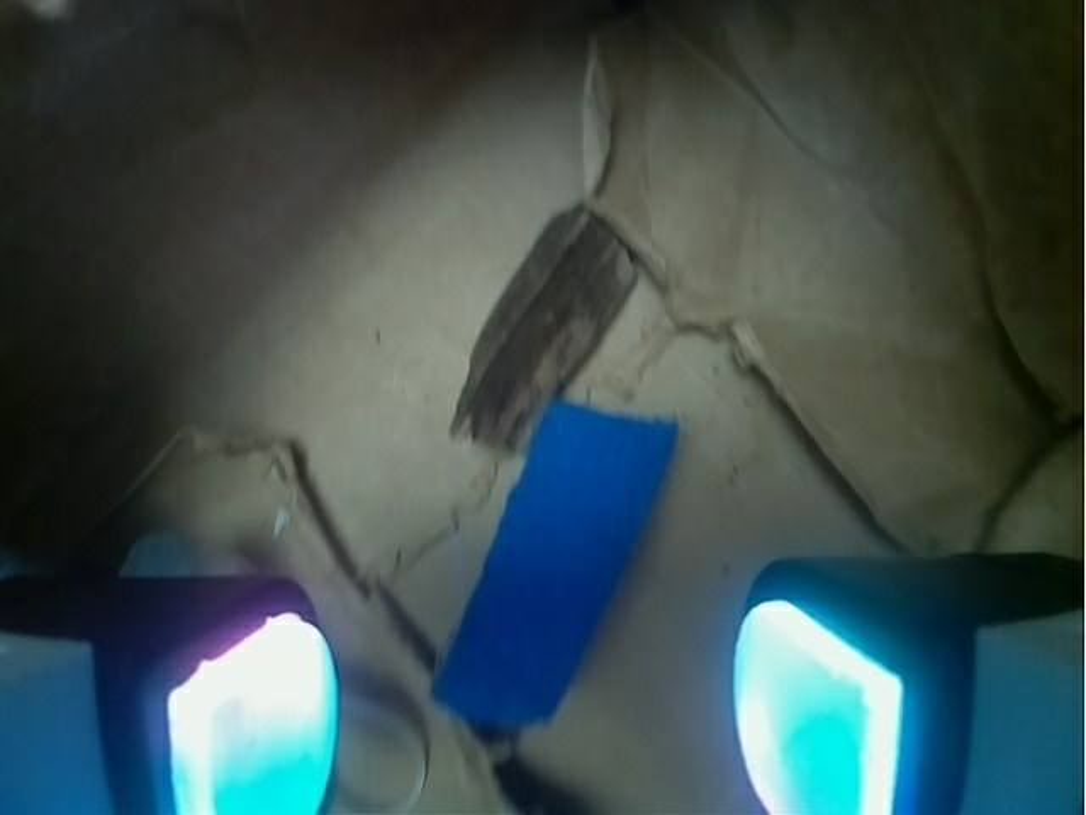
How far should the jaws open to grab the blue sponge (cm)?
2.8 centimeters.
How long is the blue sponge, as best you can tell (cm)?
7.4 centimeters.
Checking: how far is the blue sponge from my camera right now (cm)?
12.2 centimeters.
